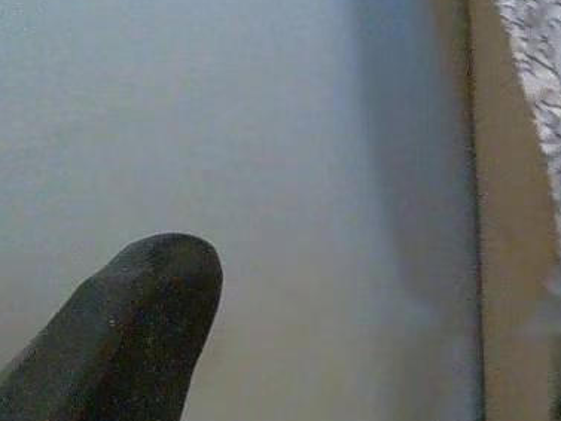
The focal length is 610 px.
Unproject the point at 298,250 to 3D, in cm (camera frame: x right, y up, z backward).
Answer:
(2.0, -4.4, -66.2)

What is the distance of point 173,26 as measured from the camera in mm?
520

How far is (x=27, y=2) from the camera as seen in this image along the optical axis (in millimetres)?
485

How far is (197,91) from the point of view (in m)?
0.552

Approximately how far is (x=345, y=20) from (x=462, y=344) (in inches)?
18.93

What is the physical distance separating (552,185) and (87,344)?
0.421 m

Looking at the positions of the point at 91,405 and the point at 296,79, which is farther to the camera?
the point at 296,79

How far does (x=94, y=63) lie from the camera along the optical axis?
1.701ft

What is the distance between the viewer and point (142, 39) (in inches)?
20.43

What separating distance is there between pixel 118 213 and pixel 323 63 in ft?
0.775

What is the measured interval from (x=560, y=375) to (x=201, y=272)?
0.657 metres

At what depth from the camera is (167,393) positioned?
8.6 cm

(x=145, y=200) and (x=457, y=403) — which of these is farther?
(x=457, y=403)

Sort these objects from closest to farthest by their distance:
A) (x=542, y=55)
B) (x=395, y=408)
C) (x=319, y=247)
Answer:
1. (x=542, y=55)
2. (x=319, y=247)
3. (x=395, y=408)

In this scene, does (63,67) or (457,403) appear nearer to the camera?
(63,67)

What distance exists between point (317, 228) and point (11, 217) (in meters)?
0.288

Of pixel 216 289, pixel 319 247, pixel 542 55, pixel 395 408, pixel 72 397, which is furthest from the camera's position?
pixel 395 408

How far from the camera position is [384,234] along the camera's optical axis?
68.9cm

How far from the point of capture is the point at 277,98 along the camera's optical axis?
22.69 inches

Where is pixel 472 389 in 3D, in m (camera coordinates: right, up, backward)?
(0.280, -0.262, -0.863)

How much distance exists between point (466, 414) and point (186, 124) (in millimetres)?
615

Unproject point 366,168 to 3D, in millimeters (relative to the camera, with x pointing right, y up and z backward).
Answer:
(92, 44, -641)

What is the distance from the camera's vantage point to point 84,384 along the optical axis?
0.214 feet
